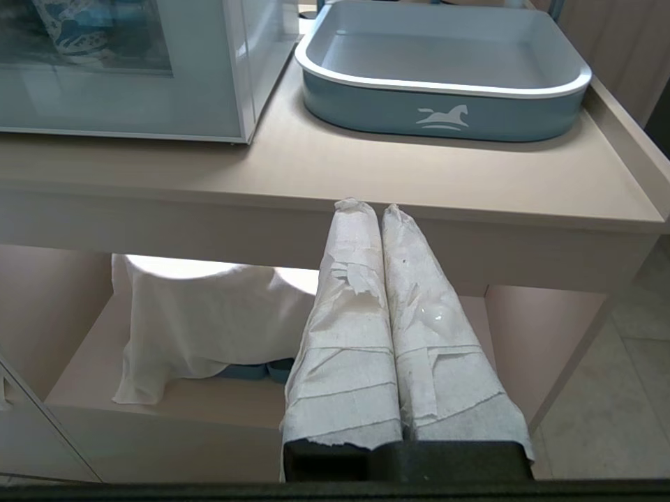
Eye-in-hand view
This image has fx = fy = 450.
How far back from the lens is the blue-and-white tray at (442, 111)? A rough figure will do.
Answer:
19 inches
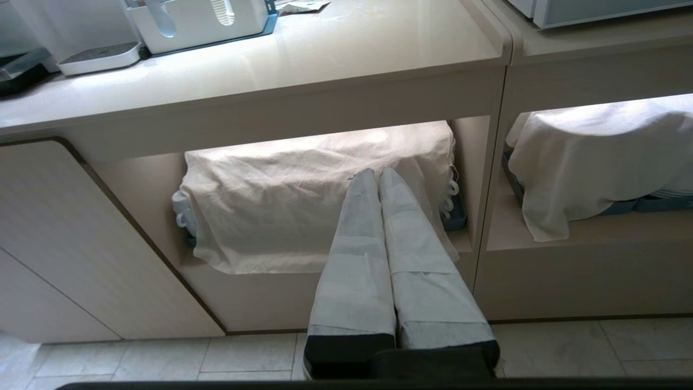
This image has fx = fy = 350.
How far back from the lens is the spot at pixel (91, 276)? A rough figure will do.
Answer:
41 inches
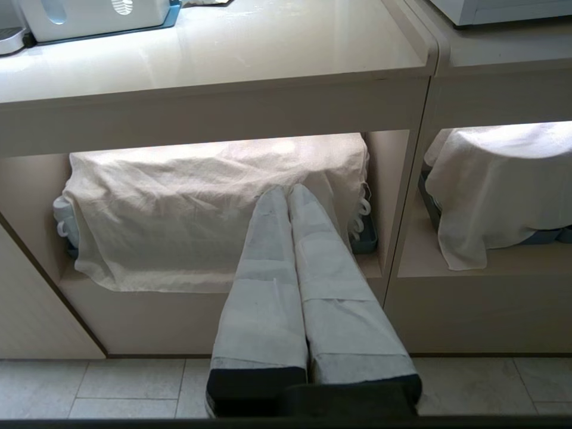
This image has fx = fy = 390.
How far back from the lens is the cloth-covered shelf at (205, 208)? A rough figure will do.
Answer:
36 inches
